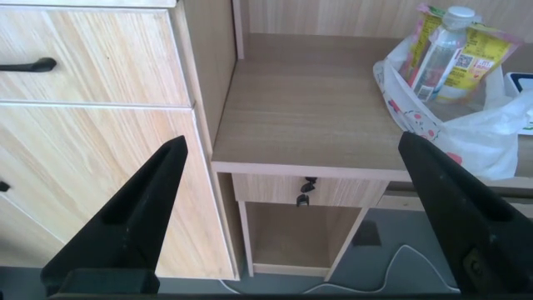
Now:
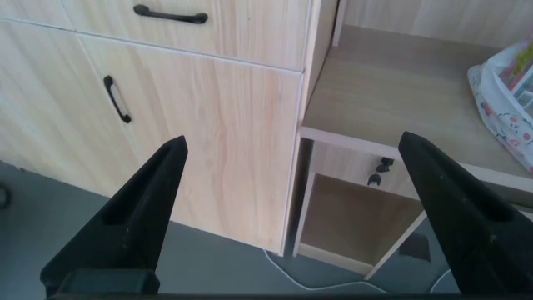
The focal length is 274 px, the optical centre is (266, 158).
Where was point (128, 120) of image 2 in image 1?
[6, 188]
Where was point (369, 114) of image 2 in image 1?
[283, 132]
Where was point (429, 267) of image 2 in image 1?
[381, 250]
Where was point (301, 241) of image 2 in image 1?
[254, 262]
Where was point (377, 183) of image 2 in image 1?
[306, 202]
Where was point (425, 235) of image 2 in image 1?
[372, 221]
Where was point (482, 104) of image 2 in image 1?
[390, 102]
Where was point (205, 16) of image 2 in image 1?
[51, 61]
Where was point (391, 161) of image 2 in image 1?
[314, 179]
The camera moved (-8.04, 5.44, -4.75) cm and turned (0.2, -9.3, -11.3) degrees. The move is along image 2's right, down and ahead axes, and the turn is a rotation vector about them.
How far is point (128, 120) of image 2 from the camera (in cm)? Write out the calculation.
Same point in image 1: (6, 188)
Lens distortion: small
Corrected for the turn = (6, 188) rotated by (-0.2, 9.3, 11.3) degrees = (79, 144)
Disparity in x = 79 - 128 = -49 px
Pixels from centre = 79 - 266 = -187 px
Depth = (focal length · move right - pixels from centre · move ahead) / disparity = (274 · (-8.04) - (-187) · (-4.75)) / (-49) = (-2202.96 - 888.25) / (-49) = -3091.21 / (-49) = 63.1 cm
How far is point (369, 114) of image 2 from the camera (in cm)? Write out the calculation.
Same point in image 1: (283, 132)
Lens distortion: small
Corrected for the turn = (283, 132) rotated by (-0.2, 9.3, 11.3) degrees = (333, 141)
Disparity in x = 333 - 369 = -36 px
Pixels from centre = 333 - 266 = 67 px
Depth = (focal length · move right - pixels from centre · move ahead) / disparity = (274 · (-8.04) - 67 · (-4.75)) / (-36) = (-2202.96 - (-318.25)) / (-36) = -1884.71 / (-36) = 52.4 cm
